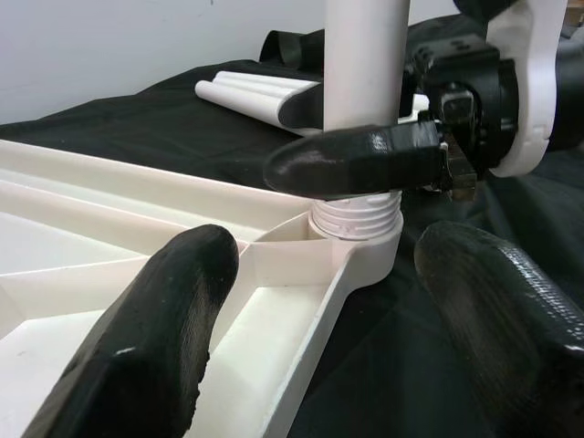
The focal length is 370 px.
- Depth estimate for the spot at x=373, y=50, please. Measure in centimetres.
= 16.1
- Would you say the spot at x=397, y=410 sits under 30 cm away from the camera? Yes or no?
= Yes
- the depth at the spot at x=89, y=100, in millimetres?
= 565
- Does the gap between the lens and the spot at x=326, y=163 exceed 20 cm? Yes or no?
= No
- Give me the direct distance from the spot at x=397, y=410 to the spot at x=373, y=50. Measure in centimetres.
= 15.2
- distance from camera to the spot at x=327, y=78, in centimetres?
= 17.9
